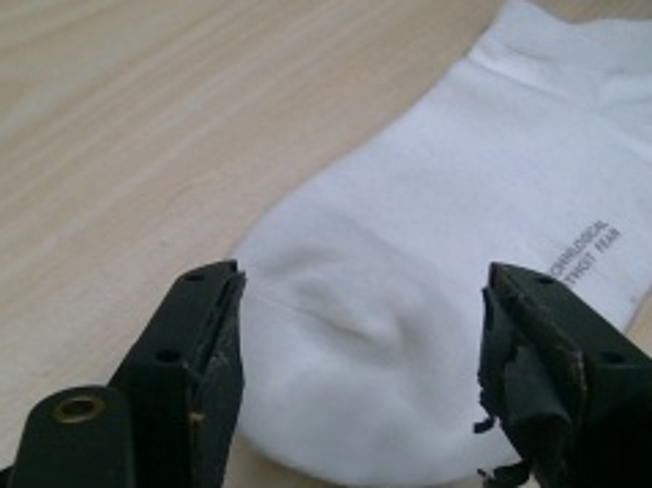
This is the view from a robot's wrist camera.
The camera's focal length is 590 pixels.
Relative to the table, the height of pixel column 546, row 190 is 0.0 cm.
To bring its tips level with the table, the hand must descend 2.7 cm.
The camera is 12.9 cm above the table.
